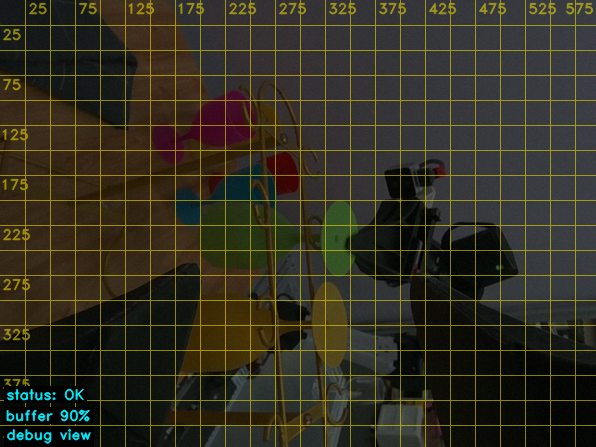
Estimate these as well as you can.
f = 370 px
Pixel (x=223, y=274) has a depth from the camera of 74 cm.
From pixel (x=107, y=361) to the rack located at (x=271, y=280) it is 18 cm.
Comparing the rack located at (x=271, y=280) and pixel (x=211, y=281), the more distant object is pixel (x=211, y=281).
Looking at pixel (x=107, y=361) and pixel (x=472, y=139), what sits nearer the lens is pixel (x=107, y=361).
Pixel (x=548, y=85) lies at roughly 66 cm from the camera.
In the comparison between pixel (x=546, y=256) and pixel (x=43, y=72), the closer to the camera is pixel (x=43, y=72).
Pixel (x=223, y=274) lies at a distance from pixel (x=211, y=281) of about 4 cm.
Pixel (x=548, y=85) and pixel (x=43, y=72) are 81 cm apart.
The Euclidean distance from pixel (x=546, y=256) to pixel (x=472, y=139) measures 32 cm.
